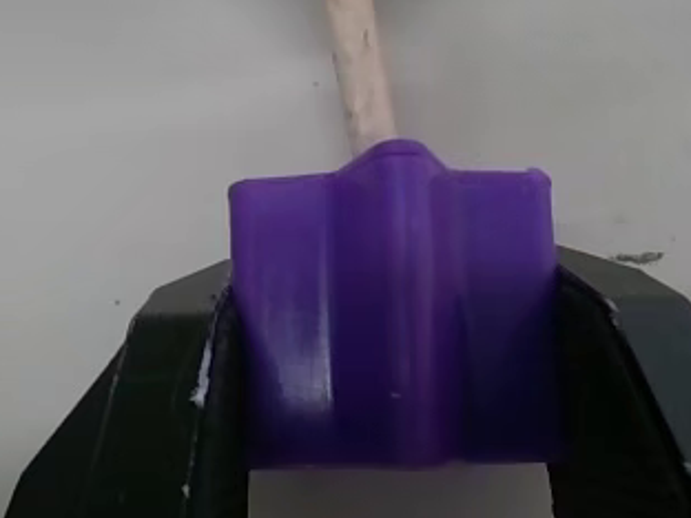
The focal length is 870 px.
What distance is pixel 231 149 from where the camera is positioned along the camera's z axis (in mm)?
107

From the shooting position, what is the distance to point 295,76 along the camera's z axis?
110 millimetres

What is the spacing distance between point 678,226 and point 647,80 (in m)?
0.019

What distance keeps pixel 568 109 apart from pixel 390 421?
52 millimetres

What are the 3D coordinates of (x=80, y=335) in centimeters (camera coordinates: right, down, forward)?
(-3.1, 0.9, 10.1)

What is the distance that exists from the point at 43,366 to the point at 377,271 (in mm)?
45

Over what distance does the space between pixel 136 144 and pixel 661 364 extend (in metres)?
0.068

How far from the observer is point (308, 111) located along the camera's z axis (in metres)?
0.108

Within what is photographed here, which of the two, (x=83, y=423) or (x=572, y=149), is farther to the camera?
(x=572, y=149)

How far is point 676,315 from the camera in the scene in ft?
0.242

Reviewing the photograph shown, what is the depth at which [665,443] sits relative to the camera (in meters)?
0.063

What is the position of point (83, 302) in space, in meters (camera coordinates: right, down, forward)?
(-0.031, 0.005, 0.102)

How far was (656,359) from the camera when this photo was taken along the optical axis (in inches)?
2.72

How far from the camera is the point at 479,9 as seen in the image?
11.2 centimetres

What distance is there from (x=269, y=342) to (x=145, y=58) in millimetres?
49

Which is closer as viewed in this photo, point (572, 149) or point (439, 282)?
point (439, 282)

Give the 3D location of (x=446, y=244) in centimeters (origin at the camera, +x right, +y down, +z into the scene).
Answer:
(0.9, -0.1, 8.0)

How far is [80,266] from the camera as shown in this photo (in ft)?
0.339

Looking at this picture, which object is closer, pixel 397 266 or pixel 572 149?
pixel 397 266

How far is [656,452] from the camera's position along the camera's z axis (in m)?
0.064

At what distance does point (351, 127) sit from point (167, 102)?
0.090ft
